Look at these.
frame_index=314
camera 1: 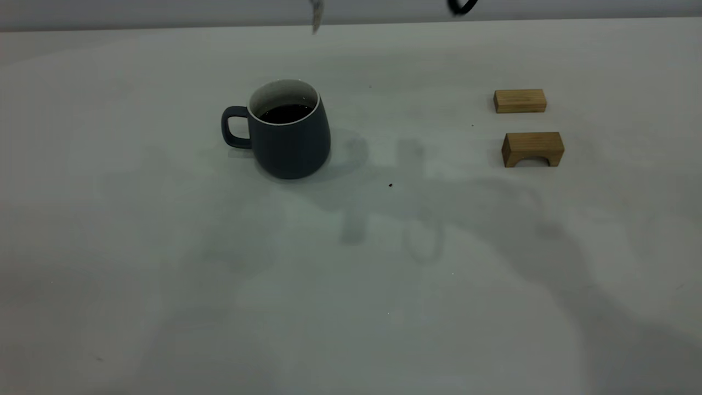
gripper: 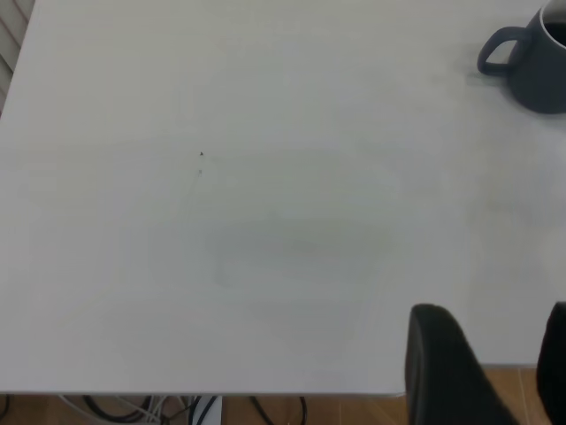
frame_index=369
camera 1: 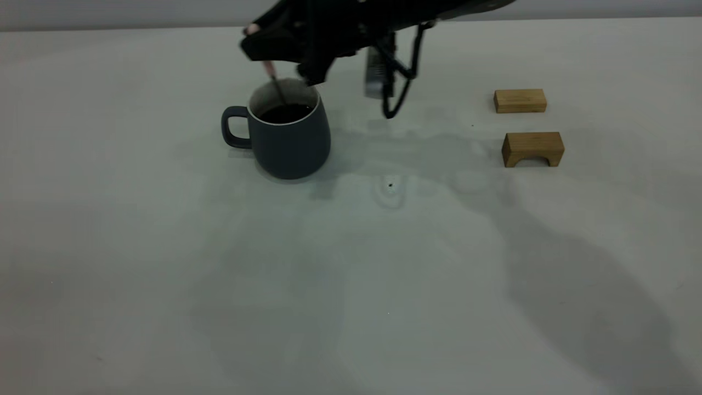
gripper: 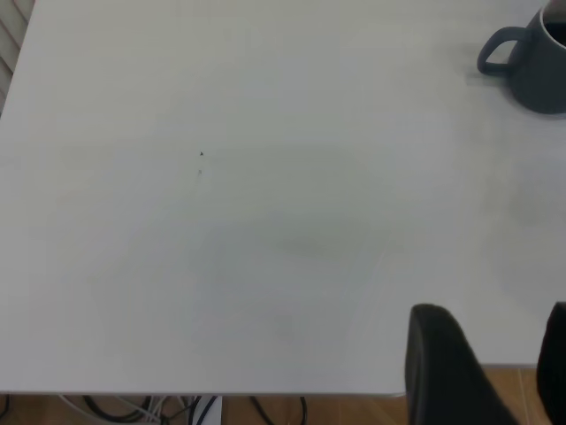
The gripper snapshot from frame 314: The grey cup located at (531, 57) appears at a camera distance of 20.4 inches.
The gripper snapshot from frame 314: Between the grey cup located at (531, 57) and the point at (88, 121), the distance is 17.3 inches.
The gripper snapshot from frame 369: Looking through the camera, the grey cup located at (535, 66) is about 20.3 inches away.
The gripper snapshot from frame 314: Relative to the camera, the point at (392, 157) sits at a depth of 21.0 inches.
